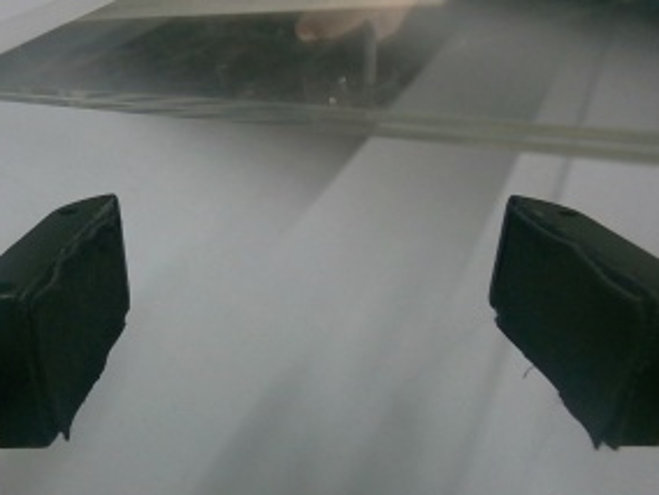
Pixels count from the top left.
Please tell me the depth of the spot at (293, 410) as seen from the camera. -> 136 mm
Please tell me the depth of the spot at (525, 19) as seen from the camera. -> 344 mm
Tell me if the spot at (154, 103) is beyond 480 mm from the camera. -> nope
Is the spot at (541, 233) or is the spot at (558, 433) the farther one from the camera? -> the spot at (558, 433)
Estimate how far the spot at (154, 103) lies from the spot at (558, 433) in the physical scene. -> 206 mm
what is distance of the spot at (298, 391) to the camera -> 140 mm
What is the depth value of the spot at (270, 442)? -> 129 mm
